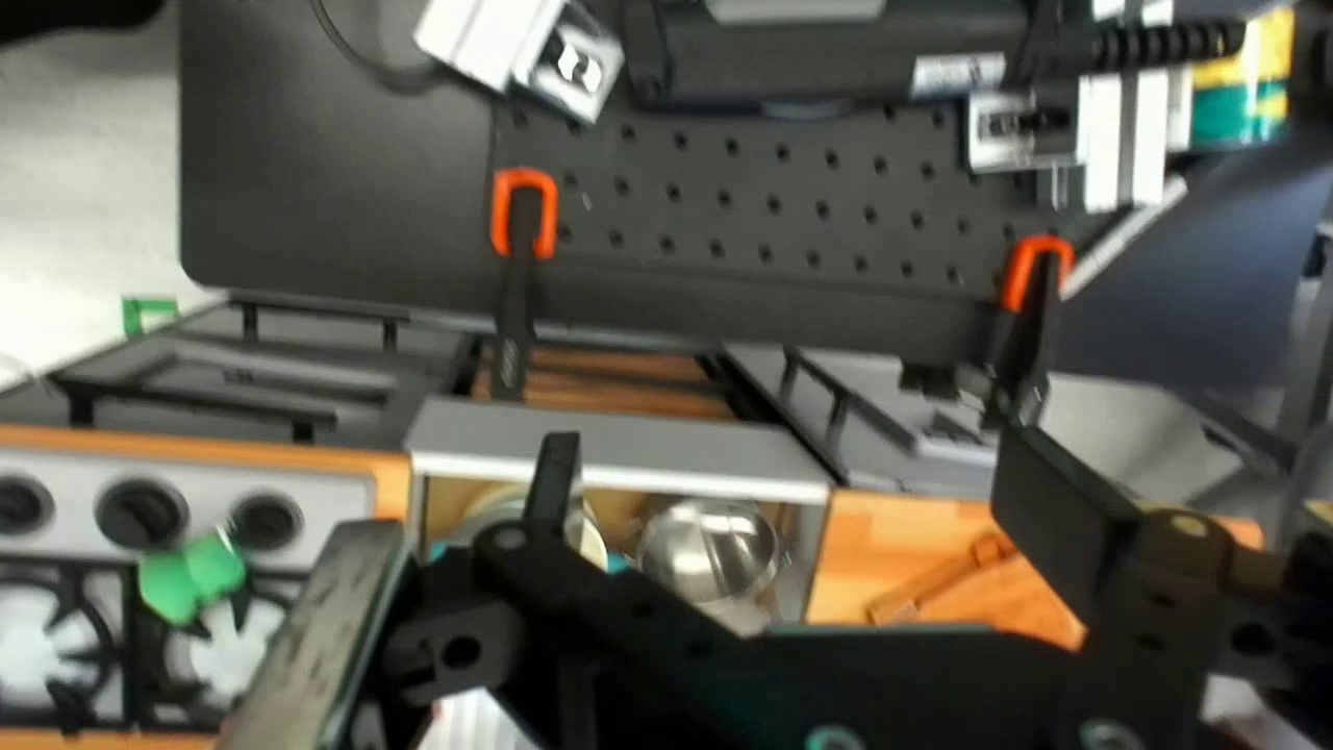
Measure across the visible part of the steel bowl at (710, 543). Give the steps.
True size ≈ 12.7 cm
Opposite edges: (638, 550), (780, 558)
Apparent size = √((780 − 638)² + (558 − 550)²) = 142 px
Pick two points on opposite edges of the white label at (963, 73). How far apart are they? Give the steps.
True size ≈ 4.0 cm
Opposite edges: (912, 77), (1004, 70)
Apparent size = √((1004 − 912)² + (77 − 70)²) = 92 px
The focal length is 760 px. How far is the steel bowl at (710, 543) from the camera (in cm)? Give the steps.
Depth = focal length × true size ÷ apparent size = 760 × 12.7 ÷ 142 = 68.0 cm
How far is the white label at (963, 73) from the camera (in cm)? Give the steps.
Depth = focal length × true size ÷ apparent size = 760 × 4.0 ÷ 92 = 33.0 cm
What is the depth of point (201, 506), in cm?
52.3
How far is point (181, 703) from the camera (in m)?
0.547
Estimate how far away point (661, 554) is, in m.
0.663
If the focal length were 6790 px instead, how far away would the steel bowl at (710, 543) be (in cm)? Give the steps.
Depth = focal length × true size ÷ apparent size = 6790 × 12.7 ÷ 142 = 607.3 cm
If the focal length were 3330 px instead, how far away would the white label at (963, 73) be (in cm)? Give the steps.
Depth = focal length × true size ÷ apparent size = 3330 × 4.0 ÷ 92 = 144.8 cm
